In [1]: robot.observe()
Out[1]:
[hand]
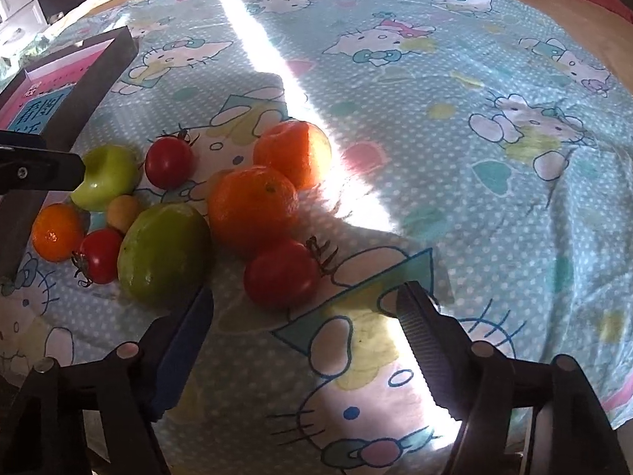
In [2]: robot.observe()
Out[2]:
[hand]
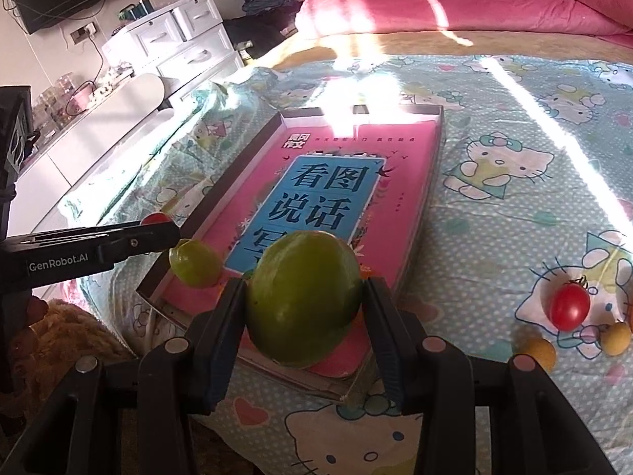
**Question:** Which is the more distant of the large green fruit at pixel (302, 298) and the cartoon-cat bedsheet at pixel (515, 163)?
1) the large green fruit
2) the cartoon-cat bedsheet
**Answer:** 2

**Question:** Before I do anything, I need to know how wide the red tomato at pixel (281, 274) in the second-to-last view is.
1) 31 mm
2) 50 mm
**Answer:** 1

